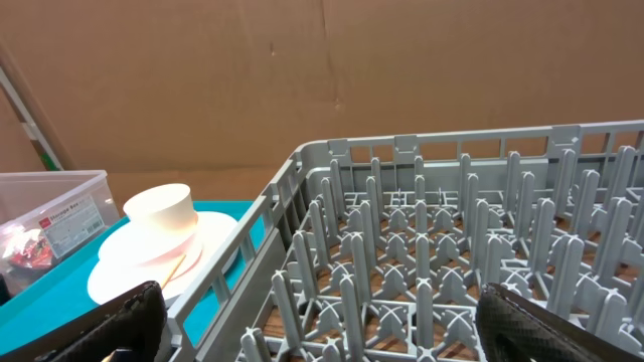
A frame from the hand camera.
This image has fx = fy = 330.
approach-axis distance from fingertips to the dish rack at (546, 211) (millimetres) = 169
